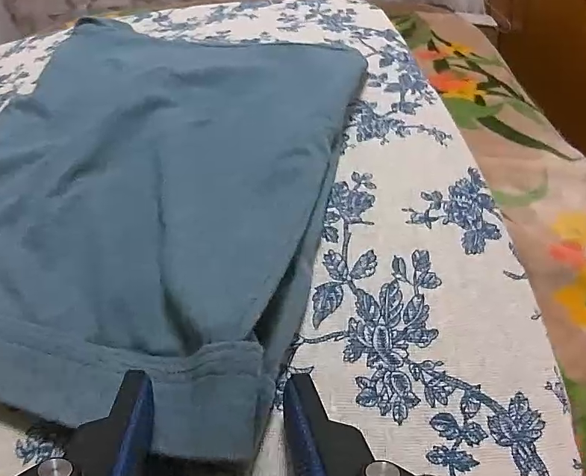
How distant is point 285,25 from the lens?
1.183ft

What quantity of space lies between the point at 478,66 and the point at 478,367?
97.3 cm

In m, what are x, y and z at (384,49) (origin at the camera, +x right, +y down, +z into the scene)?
(0.072, -0.139, 0.320)

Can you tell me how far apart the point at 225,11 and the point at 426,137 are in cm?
26.9

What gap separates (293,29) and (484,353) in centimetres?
30.3

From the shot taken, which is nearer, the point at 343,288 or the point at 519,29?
the point at 343,288

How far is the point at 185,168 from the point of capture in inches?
7.92

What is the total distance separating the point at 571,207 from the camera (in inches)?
23.11

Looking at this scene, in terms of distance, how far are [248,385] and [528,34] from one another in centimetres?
196.7

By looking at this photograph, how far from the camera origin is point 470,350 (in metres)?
0.14

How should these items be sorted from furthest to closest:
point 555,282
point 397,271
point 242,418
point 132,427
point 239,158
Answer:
point 555,282, point 239,158, point 397,271, point 242,418, point 132,427

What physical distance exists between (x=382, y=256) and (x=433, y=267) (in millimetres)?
20

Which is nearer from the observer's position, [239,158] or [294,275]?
[294,275]

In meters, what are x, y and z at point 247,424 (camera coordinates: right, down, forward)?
(-0.011, 0.048, 0.113)

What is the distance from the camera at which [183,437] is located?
0.11 m

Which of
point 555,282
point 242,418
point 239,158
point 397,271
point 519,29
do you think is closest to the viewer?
point 242,418

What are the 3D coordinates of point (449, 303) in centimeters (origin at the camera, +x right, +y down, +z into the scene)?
(5.7, 2.2, 15.9)

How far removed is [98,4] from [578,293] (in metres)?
2.25

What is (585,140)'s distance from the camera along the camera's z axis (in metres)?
1.29

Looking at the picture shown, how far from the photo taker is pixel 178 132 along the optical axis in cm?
22.5

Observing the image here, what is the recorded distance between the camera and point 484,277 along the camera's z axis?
0.17 meters

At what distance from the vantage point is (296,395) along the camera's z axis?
0.11 metres

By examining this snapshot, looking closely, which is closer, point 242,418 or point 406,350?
point 242,418
